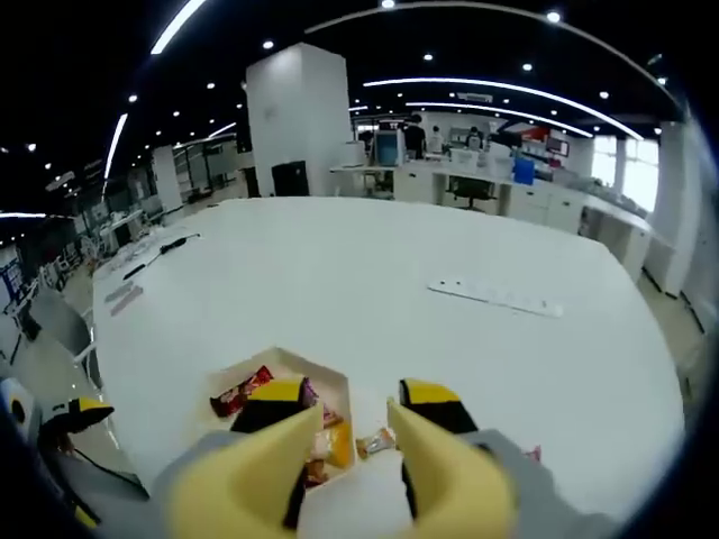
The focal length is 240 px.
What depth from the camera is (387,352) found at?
32.8 cm

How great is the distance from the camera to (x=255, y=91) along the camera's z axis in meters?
2.268

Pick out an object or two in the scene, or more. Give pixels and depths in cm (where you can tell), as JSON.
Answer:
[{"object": "small red candy", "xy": [531, 454]}, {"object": "purple-wrapped candy", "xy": [307, 393], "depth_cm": 8.9}, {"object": "long white strip", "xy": [494, 298], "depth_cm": 40.6}, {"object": "tray", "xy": [294, 359], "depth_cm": 28.9}]

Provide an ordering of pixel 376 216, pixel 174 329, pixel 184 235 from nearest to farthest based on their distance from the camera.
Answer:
pixel 174 329
pixel 376 216
pixel 184 235

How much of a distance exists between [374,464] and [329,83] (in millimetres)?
3539

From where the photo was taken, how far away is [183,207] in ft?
14.764

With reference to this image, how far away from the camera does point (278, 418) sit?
0.218 ft

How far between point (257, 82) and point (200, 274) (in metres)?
3.140

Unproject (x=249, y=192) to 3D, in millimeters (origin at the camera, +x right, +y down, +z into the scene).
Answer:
(-1631, -1246, 3240)

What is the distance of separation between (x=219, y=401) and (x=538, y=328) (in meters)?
0.507

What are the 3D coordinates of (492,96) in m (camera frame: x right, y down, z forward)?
(3.073, -4.008, 3.536)

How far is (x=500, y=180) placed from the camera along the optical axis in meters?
1.730

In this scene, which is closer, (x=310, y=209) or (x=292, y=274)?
(x=292, y=274)

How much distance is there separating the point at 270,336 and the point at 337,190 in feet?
9.643

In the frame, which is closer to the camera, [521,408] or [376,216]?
[521,408]

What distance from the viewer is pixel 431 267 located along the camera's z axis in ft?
1.700

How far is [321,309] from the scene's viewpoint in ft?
1.389

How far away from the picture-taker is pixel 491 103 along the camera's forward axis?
377.9 centimetres
